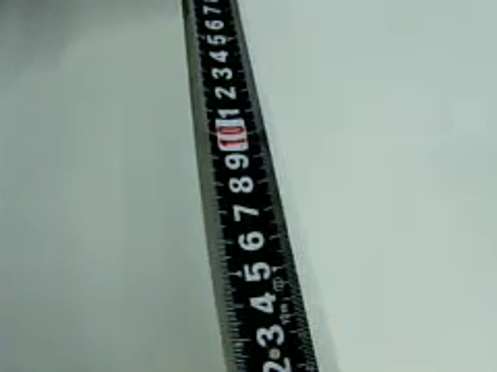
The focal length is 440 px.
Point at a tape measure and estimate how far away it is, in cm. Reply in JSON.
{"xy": [261, 311], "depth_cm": 11.9}
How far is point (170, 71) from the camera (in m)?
0.175
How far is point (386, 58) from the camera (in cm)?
17.6
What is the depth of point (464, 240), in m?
0.147
